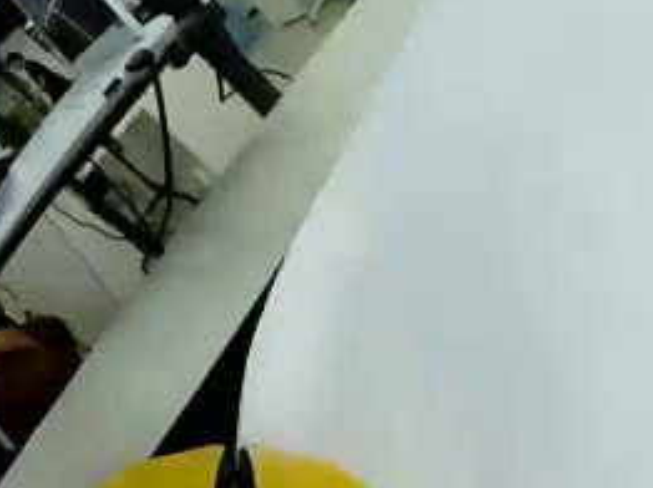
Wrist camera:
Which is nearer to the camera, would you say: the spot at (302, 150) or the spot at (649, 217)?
The spot at (649, 217).

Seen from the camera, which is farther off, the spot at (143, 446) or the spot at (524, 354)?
The spot at (143, 446).

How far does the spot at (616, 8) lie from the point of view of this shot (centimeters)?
About 23.7cm.

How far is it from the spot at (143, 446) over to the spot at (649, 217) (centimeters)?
About 26.6cm.

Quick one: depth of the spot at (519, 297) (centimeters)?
About 17.8cm.

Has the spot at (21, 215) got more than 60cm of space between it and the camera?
No.

